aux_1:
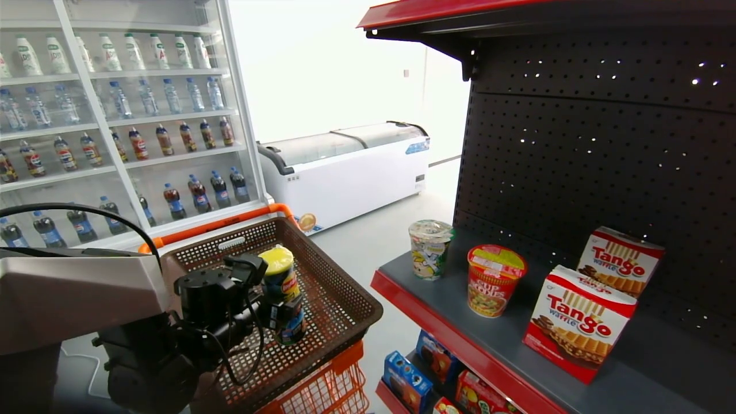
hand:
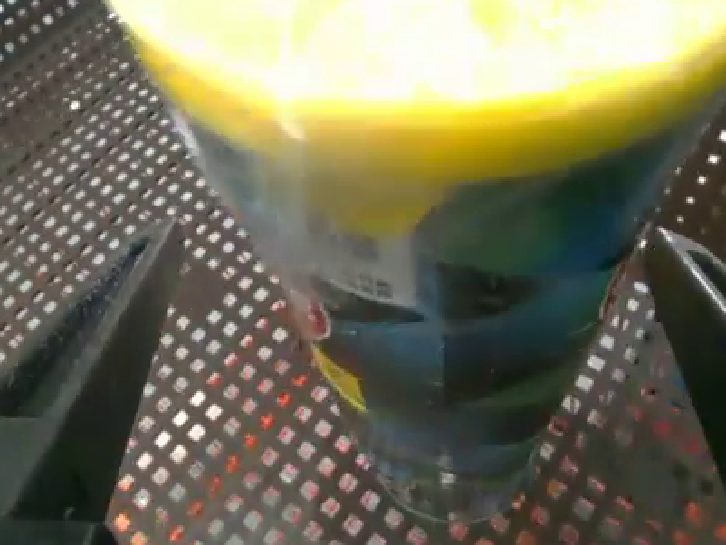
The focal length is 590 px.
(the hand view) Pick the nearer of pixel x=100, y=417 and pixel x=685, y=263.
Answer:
pixel x=100, y=417
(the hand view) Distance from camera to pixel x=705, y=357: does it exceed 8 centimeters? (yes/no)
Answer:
yes
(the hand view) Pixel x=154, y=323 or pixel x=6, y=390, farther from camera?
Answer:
pixel x=154, y=323
